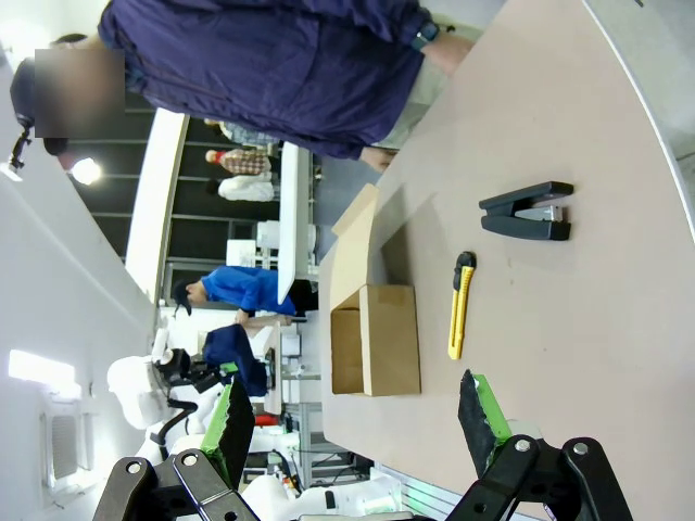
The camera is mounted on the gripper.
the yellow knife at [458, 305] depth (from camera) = 20 in
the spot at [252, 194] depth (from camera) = 217 in
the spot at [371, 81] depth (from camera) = 27 in
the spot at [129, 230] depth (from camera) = 237 in
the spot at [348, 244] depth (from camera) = 32 in
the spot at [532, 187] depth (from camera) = 14 in
